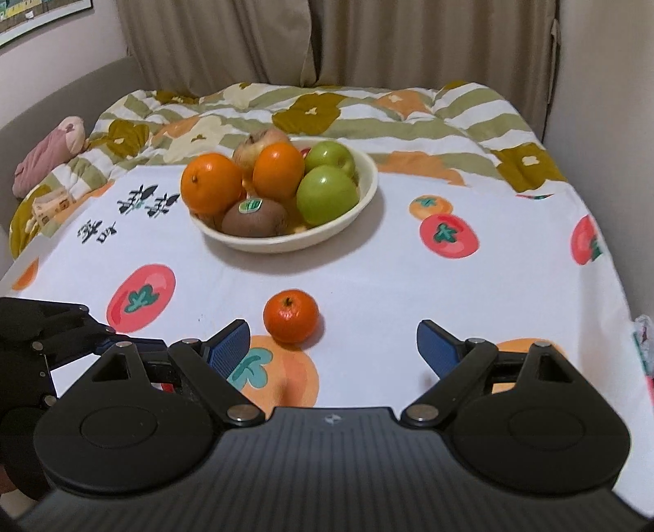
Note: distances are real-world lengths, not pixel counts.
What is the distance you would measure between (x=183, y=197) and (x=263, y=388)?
0.184 m

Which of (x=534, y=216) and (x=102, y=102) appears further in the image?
(x=102, y=102)

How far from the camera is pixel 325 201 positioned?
26.1 cm

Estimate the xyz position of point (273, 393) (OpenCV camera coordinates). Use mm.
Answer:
(-39, 95, 187)

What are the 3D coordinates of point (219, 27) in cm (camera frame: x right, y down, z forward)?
(-52.7, -106.6, 108.8)

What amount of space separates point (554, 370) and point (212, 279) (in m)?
0.262

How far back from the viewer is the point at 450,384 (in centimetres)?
6.8

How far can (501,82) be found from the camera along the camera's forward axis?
1.039m

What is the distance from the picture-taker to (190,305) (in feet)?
0.801

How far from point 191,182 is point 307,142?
0.175 m

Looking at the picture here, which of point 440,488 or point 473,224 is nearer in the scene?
point 440,488

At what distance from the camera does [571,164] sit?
843 millimetres

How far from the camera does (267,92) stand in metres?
1.127

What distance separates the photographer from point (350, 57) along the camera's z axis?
114.3 centimetres

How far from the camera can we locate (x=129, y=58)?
119.3 centimetres

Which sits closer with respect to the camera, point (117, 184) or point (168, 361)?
point (168, 361)

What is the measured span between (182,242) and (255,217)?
0.112 m

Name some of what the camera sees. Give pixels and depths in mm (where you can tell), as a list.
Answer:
- bowl (364, 194)
- tangerine (290, 315): 199 mm
